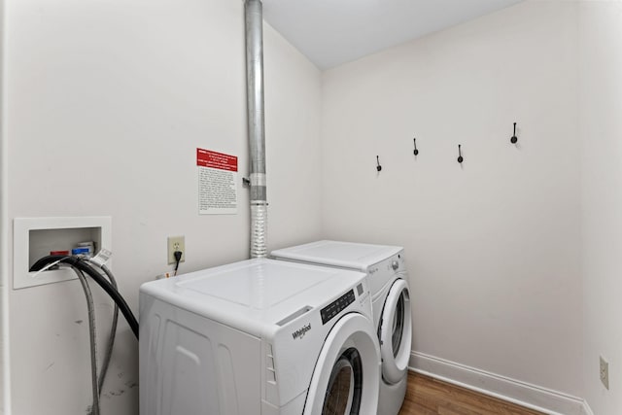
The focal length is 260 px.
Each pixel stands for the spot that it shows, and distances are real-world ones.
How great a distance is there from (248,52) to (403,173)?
129 centimetres

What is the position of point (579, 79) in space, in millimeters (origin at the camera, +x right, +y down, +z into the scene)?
(1433, -684, 1380)

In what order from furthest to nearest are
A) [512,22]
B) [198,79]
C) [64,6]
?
[512,22] > [198,79] > [64,6]

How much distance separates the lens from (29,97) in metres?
0.77

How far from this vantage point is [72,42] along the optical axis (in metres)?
0.86

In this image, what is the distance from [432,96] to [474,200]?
765 mm

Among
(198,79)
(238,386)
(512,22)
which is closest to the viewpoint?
(238,386)

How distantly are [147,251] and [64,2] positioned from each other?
34.7 inches

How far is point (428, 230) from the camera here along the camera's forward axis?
1822mm

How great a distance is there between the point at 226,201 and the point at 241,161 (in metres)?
0.25

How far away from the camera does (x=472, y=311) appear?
168 cm

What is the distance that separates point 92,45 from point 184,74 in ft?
1.14

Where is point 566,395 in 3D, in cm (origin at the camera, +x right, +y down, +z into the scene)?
(140, 103, 142)

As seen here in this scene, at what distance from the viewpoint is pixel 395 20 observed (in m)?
1.68

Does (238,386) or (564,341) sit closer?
(238,386)

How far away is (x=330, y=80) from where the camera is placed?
7.40ft

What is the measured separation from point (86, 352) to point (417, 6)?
7.57 feet

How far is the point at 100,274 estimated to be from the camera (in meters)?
0.84

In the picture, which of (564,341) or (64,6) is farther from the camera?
(564,341)

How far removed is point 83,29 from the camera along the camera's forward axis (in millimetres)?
879

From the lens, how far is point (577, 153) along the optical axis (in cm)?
140

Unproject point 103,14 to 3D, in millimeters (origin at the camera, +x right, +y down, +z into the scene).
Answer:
(-745, -695, 929)

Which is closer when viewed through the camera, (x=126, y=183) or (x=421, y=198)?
(x=126, y=183)
